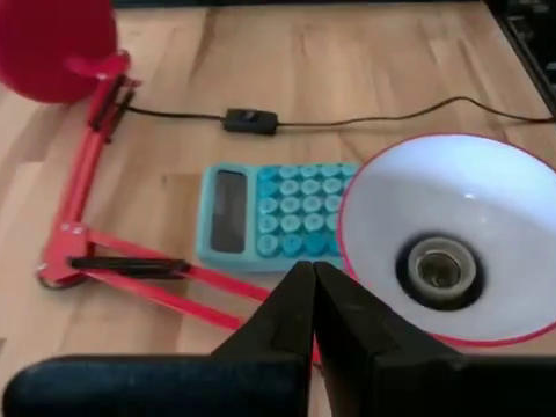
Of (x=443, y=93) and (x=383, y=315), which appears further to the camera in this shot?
(x=443, y=93)

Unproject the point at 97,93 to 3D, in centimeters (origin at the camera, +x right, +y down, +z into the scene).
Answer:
(-19.0, -12.1, 39.4)

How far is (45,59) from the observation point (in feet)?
1.36

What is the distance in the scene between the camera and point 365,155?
0.40m

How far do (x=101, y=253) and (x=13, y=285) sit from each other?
0.08 meters

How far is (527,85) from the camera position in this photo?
1.508 ft

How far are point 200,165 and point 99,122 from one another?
0.357 feet

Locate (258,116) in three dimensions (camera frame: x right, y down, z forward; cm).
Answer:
(-2.1, -10.3, 42.2)

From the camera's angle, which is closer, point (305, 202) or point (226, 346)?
point (226, 346)

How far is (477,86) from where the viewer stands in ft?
1.52

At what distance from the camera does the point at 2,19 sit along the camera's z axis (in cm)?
36.5

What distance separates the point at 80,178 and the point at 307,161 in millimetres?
223

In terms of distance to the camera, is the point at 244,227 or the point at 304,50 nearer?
the point at 244,227

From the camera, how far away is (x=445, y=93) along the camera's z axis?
1.499 ft

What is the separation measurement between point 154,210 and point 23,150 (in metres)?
0.19

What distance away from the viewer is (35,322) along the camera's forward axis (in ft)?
1.00

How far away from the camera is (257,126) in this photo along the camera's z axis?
417 mm
